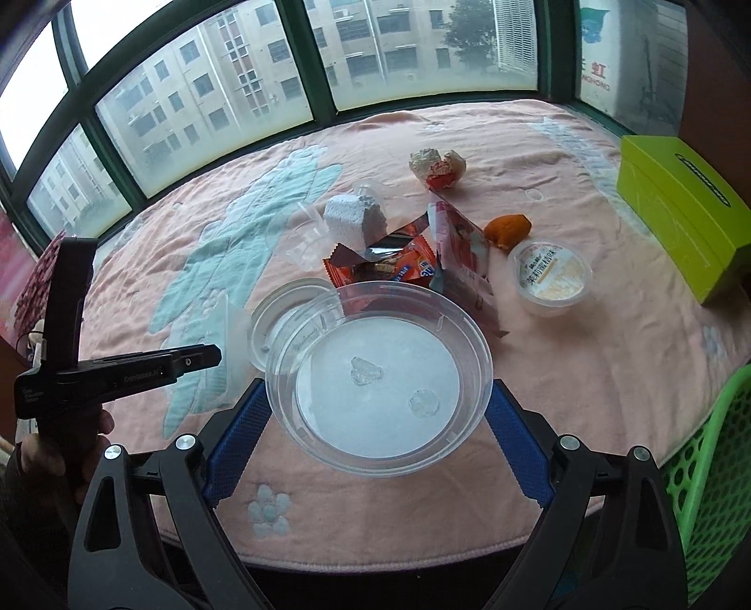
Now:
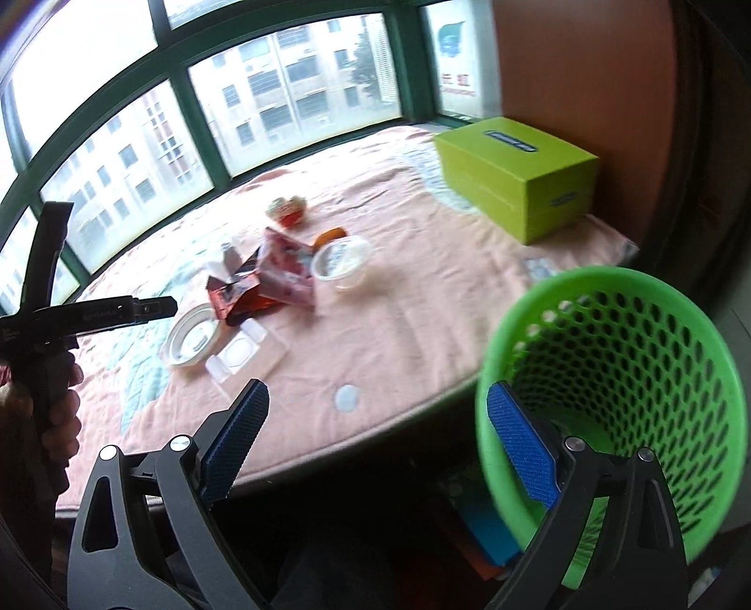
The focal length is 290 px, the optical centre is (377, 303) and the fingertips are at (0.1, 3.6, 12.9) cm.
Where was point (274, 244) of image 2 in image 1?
[448, 219]
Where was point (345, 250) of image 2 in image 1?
[554, 261]
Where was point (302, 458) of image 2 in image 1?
[472, 552]
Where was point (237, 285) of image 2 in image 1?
[380, 267]
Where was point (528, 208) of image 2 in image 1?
[723, 273]
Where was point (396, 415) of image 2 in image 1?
[592, 506]
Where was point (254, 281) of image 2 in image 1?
[417, 271]
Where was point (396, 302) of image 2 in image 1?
[602, 350]
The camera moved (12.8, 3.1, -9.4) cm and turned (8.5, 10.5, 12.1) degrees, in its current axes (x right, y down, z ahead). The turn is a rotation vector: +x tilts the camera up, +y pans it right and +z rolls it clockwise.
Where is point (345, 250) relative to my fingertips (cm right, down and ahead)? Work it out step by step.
Match in image 1: (554, 261)
Lens distortion: too large to triangulate
Estimated depth ≈ 31.1 cm
Right of the camera = (x − centre x) × depth ÷ focal length = (345 − 377) × 31.1 ÷ 290 = -3.4 cm
Down from the camera = (y − centre y) × depth ÷ focal length = (250 − 303) × 31.1 ÷ 290 = -5.7 cm
Offset = (right, down, depth) − fingertips = (-3.4, -5.7, 31.1) − (0.1, 3.6, 12.9) = (-3.5, -9.3, 18.2) cm
Would the fingertips close on that exact spot? no
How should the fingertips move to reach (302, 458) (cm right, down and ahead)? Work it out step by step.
Match in image 1: (472, 552)
Lens distortion: too large to triangulate
Estimated depth ≈ 20.0 cm
Right of the camera ≈ -5.9 cm
Down from the camera ≈ 12.2 cm
Offset = (right, down, depth) − fingertips = (-5.9, 12.2, 20.0) − (0.1, 3.6, 12.9) = (-6.0, 8.6, 7.1) cm
Would the fingertips close on that exact spot? no
